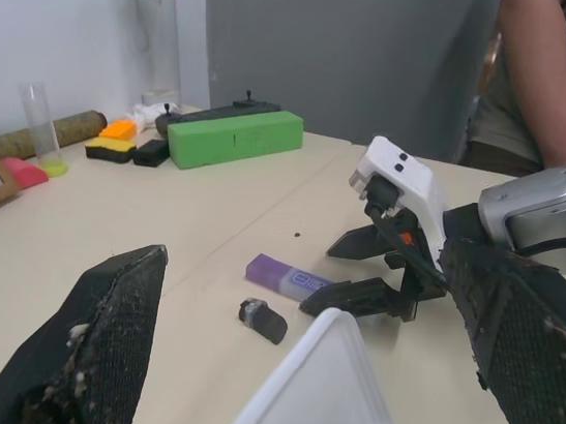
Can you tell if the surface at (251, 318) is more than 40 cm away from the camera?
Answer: no
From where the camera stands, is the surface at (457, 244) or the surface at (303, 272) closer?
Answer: The surface at (457, 244).
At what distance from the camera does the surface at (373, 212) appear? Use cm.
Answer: Roughly 24.8 cm from the viewpoint.
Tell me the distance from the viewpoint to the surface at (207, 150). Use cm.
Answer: It's about 56.0 cm away.
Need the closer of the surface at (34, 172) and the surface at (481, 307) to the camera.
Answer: Closer: the surface at (481, 307)
